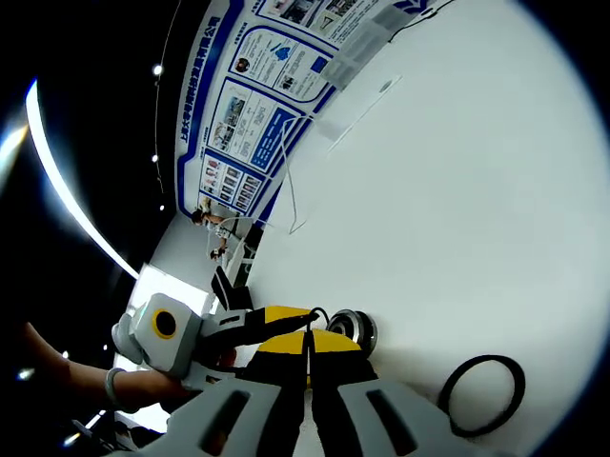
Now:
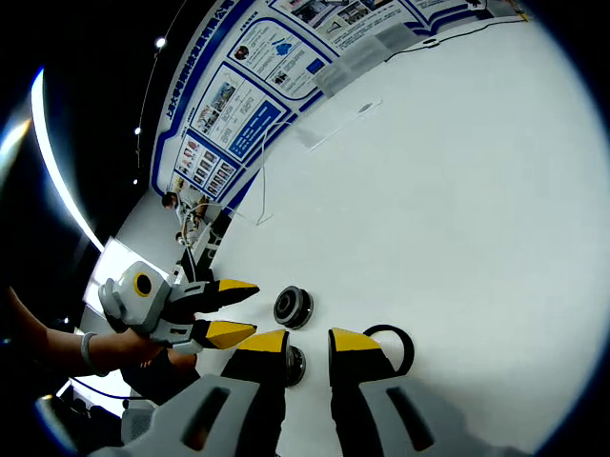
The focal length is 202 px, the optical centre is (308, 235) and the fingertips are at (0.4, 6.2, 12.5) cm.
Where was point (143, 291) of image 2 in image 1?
[165, 333]
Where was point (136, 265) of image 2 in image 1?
[156, 299]
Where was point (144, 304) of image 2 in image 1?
[169, 348]
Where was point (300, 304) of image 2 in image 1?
[360, 333]
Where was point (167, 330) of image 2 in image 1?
[202, 377]
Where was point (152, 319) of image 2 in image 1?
[180, 365]
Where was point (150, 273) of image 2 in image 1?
[173, 308]
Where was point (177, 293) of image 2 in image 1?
[211, 326]
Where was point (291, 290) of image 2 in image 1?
[344, 315]
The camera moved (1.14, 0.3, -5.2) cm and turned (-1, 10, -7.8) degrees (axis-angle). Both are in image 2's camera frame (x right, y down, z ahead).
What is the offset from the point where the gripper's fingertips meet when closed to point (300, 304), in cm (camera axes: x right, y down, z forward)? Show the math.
In image 1: (360, 333)
Lens distortion: too large to triangulate
Estimated depth ~ 17.8 cm
Right of the camera ~ -0.8 cm
Down from the camera ~ 6.4 cm
Offset = (right, down, depth) - fingertips = (-0.8, 6.4, 17.8) - (0.4, 6.2, 12.5) = (-1.2, 0.2, 5.3) cm
Is that point where the fingertips would close? no
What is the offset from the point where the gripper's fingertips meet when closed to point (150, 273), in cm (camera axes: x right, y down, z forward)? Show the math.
In image 1: (173, 308)
Lens distortion: too large to triangulate
Estimated depth ~ 17.9 cm
Right of the camera ~ -18.5 cm
Down from the camera ~ 4.5 cm
Offset = (right, down, depth) - fingertips = (-18.5, 4.5, 17.9) - (0.4, 6.2, 12.5) = (-18.9, -1.7, 5.4) cm
Is that point where the fingertips would close? no
